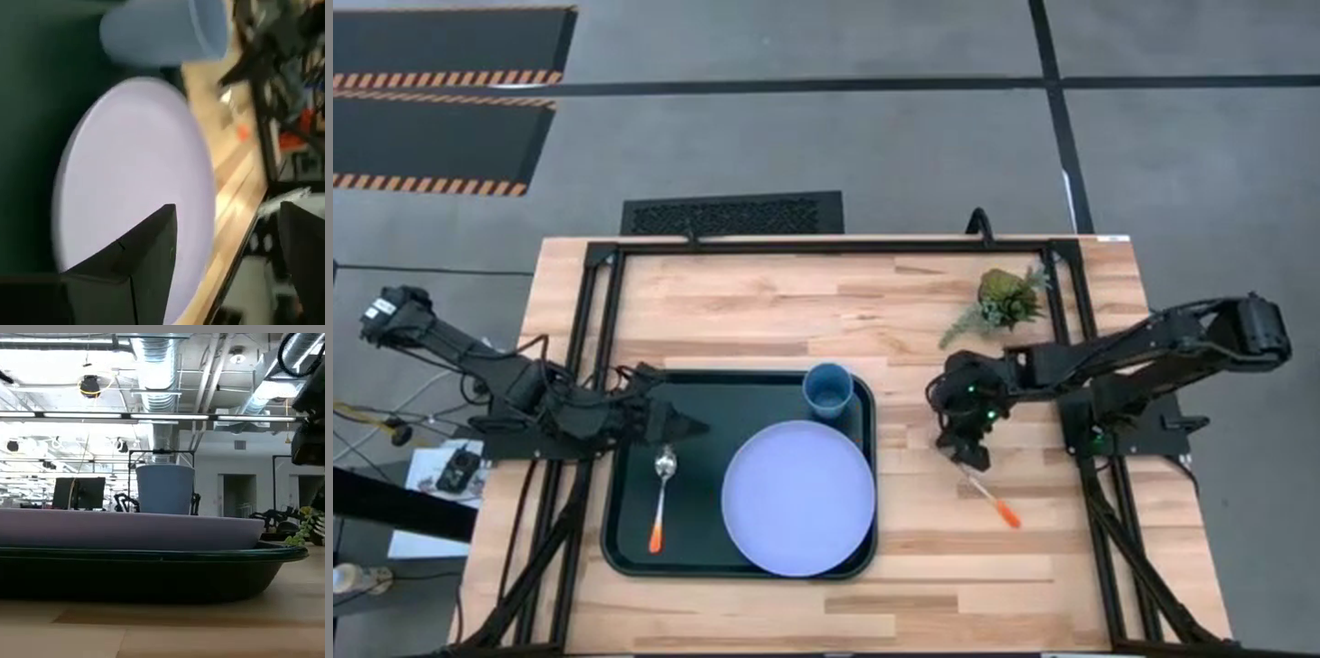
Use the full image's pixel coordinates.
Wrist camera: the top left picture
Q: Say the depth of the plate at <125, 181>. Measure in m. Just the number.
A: 0.30
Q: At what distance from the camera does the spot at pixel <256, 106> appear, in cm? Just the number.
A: 71
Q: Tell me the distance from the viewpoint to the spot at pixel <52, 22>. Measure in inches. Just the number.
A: 10
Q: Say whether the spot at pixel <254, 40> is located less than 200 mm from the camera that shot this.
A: No
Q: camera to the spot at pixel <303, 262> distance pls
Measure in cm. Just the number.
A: 8
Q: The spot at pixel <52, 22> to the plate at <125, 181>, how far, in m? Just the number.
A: 0.15
